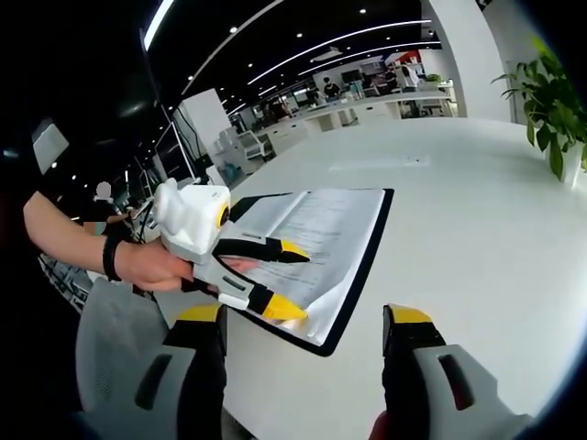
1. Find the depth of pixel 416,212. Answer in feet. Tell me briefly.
About 0.9 feet from the camera.
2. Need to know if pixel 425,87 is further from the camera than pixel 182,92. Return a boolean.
false
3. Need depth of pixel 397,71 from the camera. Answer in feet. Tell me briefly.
That's 9.4 feet.
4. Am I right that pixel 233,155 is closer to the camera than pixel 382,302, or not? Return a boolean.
false
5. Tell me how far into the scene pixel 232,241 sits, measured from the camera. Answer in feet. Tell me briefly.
Close to 0.7 feet.
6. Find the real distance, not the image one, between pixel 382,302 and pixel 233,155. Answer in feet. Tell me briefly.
Approximately 13.5 feet.
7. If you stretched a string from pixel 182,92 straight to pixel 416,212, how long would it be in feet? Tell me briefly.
My estimate is 16.9 feet.
